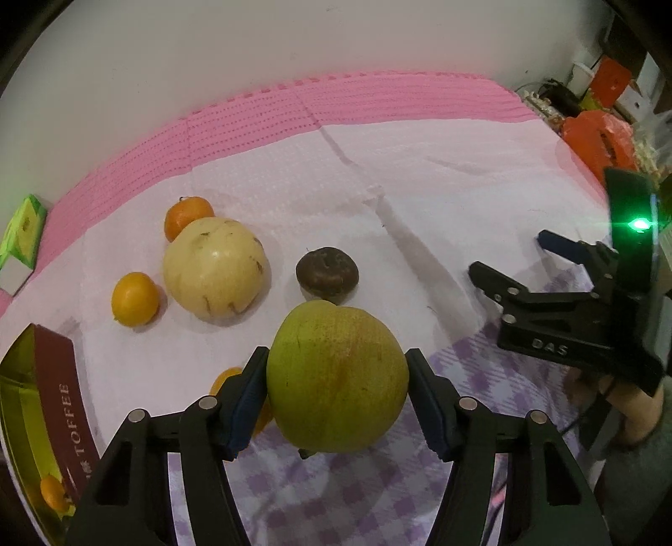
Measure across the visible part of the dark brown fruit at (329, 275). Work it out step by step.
Real span ≈ 3.7 cm
Opposite edges: (295, 269), (358, 280)
Span in the image = sqrt((358 - 295)^2 + (280 - 269)^2) = 64 px
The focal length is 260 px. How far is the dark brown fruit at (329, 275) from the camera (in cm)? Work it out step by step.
Depth = focal length * real span / span in the image = 260 * 3.7 / 64 = 15.0 cm
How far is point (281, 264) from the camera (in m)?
0.17
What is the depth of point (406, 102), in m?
0.28
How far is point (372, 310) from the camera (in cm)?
16.0
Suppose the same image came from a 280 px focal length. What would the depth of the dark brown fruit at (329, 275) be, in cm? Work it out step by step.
Depth = focal length * real span / span in the image = 280 * 3.7 / 64 = 16.2 cm
